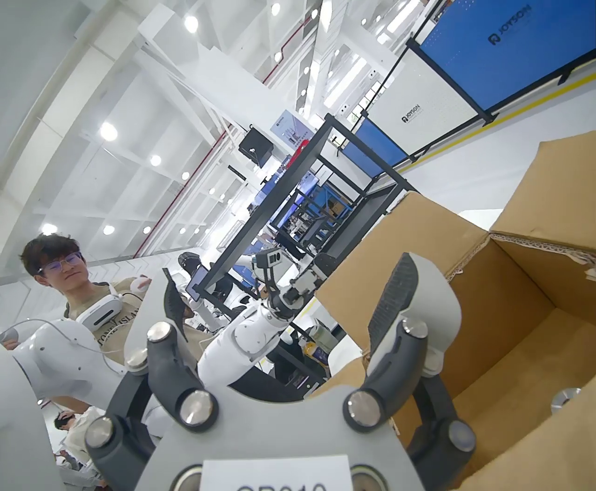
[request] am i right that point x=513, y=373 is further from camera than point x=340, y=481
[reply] yep
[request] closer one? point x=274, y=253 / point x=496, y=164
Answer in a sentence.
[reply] Of point x=274, y=253 and point x=496, y=164, nearest the camera position is point x=274, y=253.
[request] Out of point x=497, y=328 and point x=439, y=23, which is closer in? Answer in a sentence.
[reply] Measured from the camera, the closer of point x=497, y=328 and point x=439, y=23 is point x=497, y=328.
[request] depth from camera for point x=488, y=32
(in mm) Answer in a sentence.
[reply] The camera depth at point x=488, y=32 is 1493 millimeters.
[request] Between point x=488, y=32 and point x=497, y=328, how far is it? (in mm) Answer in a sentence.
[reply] The distance of point x=497, y=328 from point x=488, y=32 is about 2555 millimeters.
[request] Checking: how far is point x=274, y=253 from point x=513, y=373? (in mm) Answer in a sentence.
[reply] Taking depth into account, point x=274, y=253 and point x=513, y=373 are 416 millimeters apart.
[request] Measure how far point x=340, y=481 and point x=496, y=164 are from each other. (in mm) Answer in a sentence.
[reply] In the real scene, point x=340, y=481 and point x=496, y=164 are separated by 2380 millimeters, point to point.
